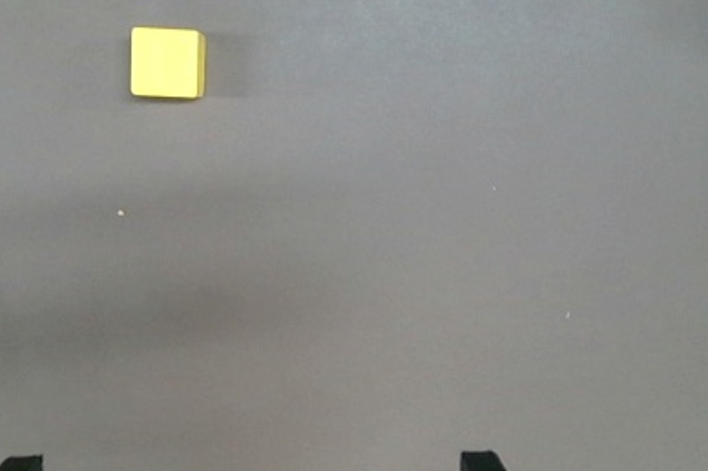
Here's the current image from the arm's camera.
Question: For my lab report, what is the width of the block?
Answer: Roughly 56 millimetres.

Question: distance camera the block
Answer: Roughly 520 millimetres.

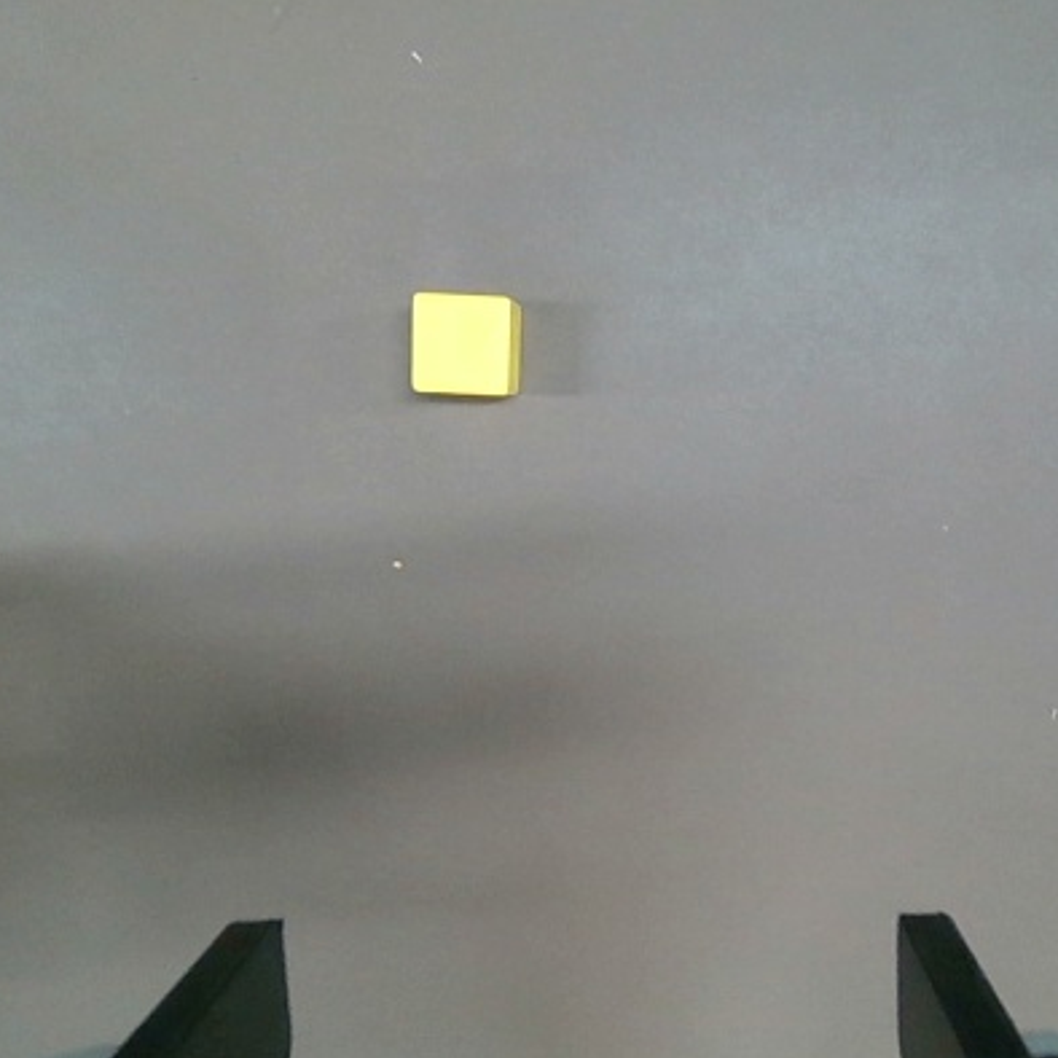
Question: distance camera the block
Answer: Roughly 522 millimetres.

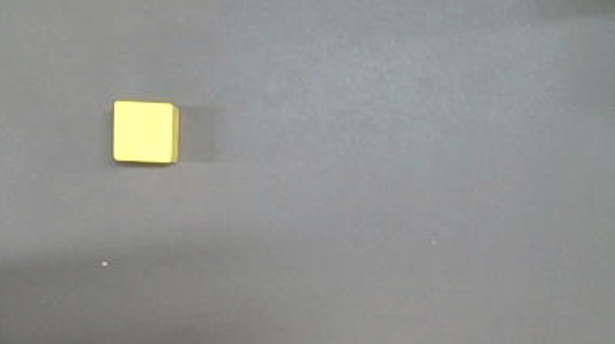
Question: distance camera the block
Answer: Roughly 522 millimetres.

